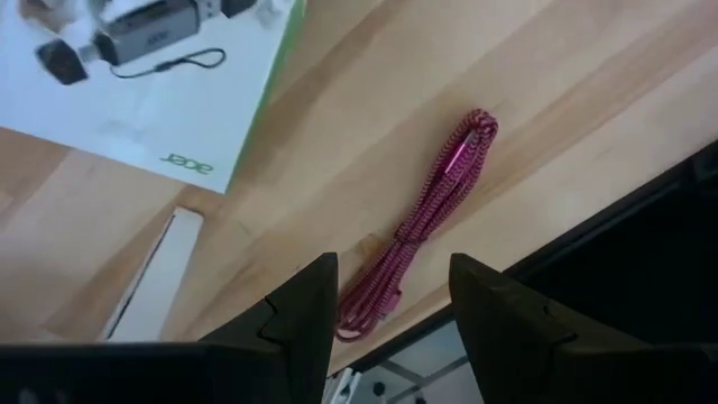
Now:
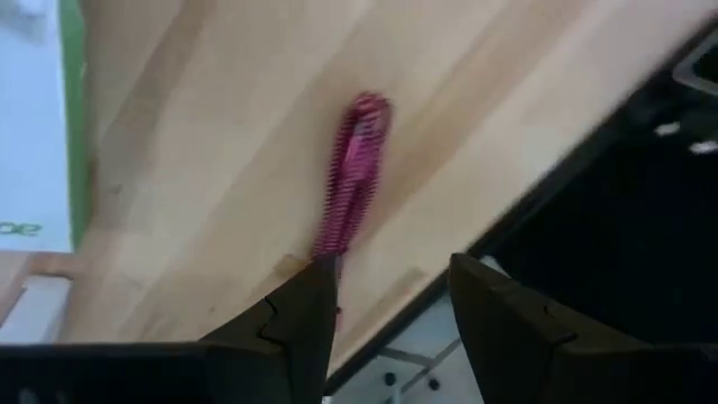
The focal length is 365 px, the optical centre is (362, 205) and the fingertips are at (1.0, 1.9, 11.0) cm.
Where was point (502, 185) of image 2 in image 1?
[551, 220]
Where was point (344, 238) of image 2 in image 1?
[428, 228]
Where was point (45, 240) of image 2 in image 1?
[210, 179]
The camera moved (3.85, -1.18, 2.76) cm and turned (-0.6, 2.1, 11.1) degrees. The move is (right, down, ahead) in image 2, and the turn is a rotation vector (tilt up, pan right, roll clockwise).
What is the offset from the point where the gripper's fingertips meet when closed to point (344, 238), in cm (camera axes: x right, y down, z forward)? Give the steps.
Same point in image 1: (428, 228)
Lens distortion: small
Corrected for the turn = (428, 228) rotated by (0.6, -2.1, -11.1) degrees = (417, 212)
Shift in x = 417 - 344 = 73 px
Pixels from centre = 417 - 362 = 55 px
Depth = (focal length * move right - pixels from centre * move ahead) / shift = (365 * 3.85 - 55 * 2.76) / 73 = (1405.25 - 151.8) / 73 = 1253.45 / 73 = 17.2 cm
Right of the camera = (x - centre x) * depth / focal length = (344 - 362) * 17.2 / 365 = -0.8 cm
Down from the camera = (y - centre y) * depth / focal length = (238 - 205) * 17.2 / 365 = 1.6 cm
Offset = (right, down, depth) - fingertips = (-0.8, 1.6, 17.2) - (1.0, 1.9, 11.0) = (-1.8, -0.3, 6.2) cm
Is that point where the fingertips would close? no
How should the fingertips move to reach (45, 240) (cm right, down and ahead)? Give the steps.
Same point in image 1: (210, 179)
Lens distortion: small
Corrected for the turn = (210, 179) rotated by (0.6, -2.1, -11.1) degrees = (191, 206)
Shift in x = 191 - 45 = 146 px
Pixels from centre = 191 - 362 = -171 px
Depth = (focal length * move right - pixels from centre * move ahead) / shift = (365 * 3.85 - (-171) * 2.76) / 146 = (1405.25 - (-471.96)) / 146 = 1877.21 / 146 = 12.9 cm
Right of the camera: about -11.4 cm
Down from the camera: about 1.3 cm
Offset = (right, down, depth) - fingertips = (-11.4, 1.3, 12.9) - (1.0, 1.9, 11.0) = (-12.4, -0.6, 1.9) cm
Is that point where the fingertips would close? no
